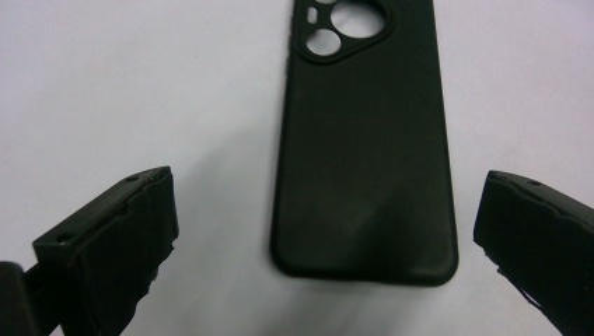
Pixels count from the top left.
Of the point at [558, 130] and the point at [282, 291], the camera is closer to the point at [282, 291].
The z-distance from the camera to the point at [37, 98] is 16.5 centimetres.
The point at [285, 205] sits 13.2 centimetres from the camera.
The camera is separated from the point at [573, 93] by 15.6 centimetres.
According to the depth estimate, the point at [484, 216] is 8.7 centimetres from the camera.
